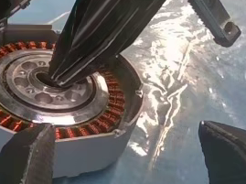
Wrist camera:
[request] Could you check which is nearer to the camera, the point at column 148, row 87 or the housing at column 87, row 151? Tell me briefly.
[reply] Closer: the housing at column 87, row 151
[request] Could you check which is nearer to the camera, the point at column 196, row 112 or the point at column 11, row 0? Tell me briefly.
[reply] Closer: the point at column 11, row 0
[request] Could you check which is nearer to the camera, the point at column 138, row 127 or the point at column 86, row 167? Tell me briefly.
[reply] Closer: the point at column 86, row 167
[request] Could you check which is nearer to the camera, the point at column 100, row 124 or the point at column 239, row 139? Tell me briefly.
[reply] Closer: the point at column 239, row 139
